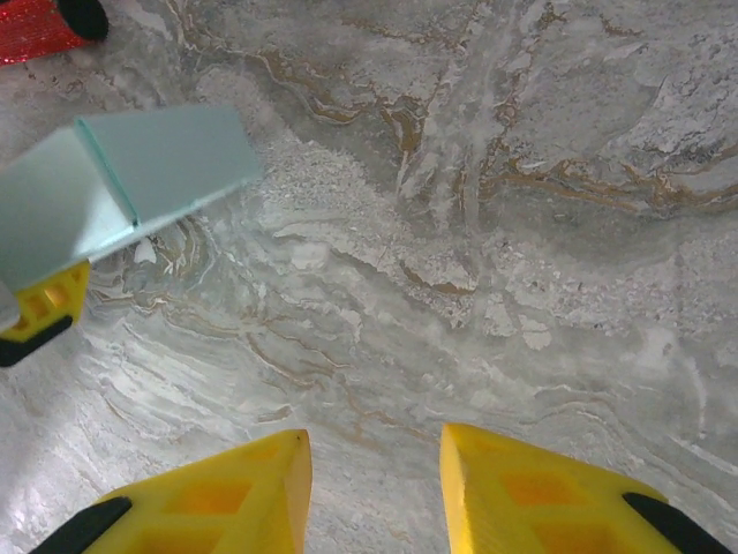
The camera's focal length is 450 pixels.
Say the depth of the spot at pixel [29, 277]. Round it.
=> 19 centimetres
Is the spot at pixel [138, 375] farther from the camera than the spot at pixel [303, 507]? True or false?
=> True
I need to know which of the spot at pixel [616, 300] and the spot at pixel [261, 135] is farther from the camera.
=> The spot at pixel [261, 135]
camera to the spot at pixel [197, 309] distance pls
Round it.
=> 29 centimetres
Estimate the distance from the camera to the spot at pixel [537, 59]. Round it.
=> 21 centimetres
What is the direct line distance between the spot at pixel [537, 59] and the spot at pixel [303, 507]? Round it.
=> 21 centimetres
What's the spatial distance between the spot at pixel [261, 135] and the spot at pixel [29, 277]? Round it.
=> 14 centimetres
